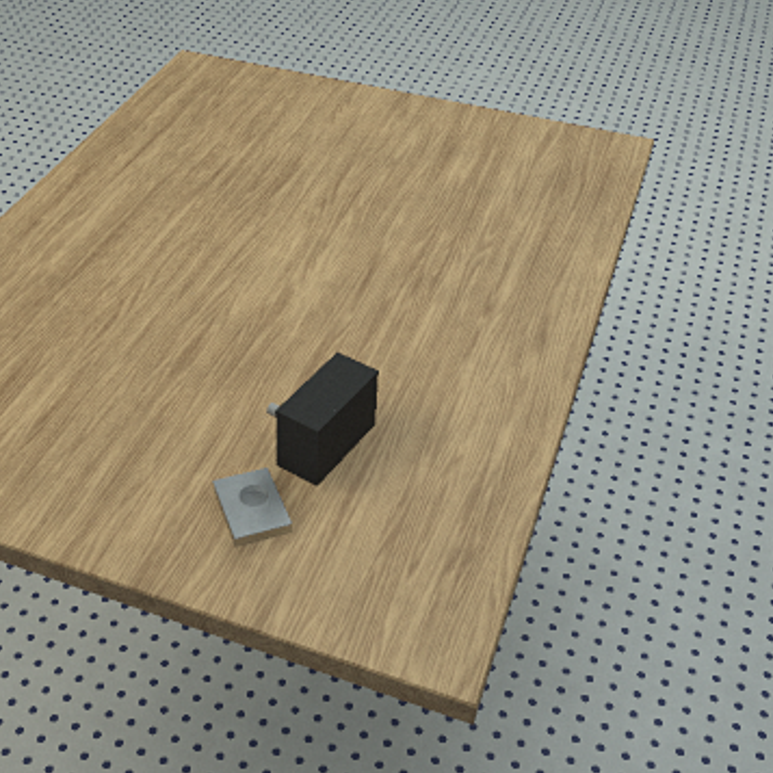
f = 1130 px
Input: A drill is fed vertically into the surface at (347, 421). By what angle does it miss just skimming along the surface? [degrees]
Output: 1
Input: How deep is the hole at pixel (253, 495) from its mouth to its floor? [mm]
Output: 9
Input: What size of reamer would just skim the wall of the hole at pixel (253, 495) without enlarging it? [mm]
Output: 29
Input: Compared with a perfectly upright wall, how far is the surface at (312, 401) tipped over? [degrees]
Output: 90
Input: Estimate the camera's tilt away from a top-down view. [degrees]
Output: 48
